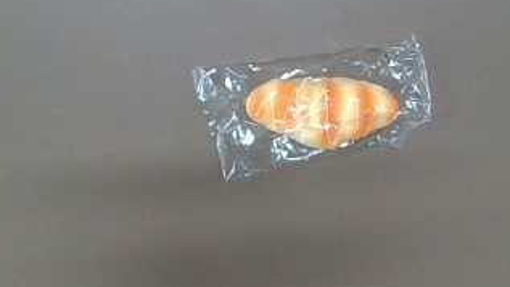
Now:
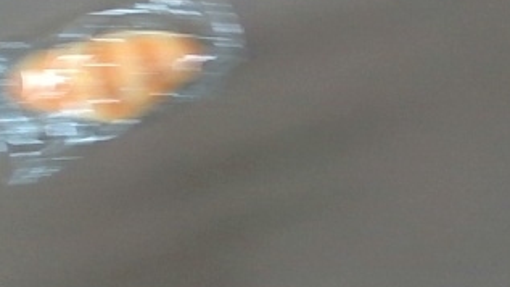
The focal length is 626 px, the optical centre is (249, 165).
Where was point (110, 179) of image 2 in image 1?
[294, 193]
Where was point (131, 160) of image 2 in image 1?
[316, 182]
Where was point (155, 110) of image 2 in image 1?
[350, 146]
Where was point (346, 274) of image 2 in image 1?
out of view
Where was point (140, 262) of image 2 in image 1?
[294, 270]
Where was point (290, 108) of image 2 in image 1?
[454, 173]
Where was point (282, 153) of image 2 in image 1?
[437, 209]
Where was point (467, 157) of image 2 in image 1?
out of view
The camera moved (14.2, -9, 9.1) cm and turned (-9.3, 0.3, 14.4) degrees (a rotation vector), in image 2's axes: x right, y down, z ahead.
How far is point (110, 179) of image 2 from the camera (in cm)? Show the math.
Match in image 1: (294, 193)
Lens distortion: small
With the camera's turn undone = (294, 193) rotated by (9.3, -0.3, -14.4) degrees = (284, 80)
Disparity in x = 284 − 110 = 174 px
Pixels from centre = 284 − 249 = 35 px
Depth = (focal length × move right − pixels from centre × move ahead) ÷ disparity = (626 × 14.2 − 35 × 9.1) ÷ 174 = (8889.2 − 318.5) ÷ 174 = 8570.7 ÷ 174 = 49.3 cm
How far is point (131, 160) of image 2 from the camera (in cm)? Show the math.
Match in image 1: (316, 182)
Lens distortion: small
With the camera's turn undone = (316, 182) rotated by (9.3, -0.3, -14.4) degrees = (303, 64)
Disparity in x = 303 − 131 = 172 px
Pixels from centre = 303 − 249 = 54 px
Depth = (focal length × move right − pixels from centre × move ahead) ÷ disparity = (626 × 14.2 − 54 × 9.1) ÷ 172 = (8889.2 − 491.4) ÷ 172 = 8397.8 ÷ 172 = 48.8 cm
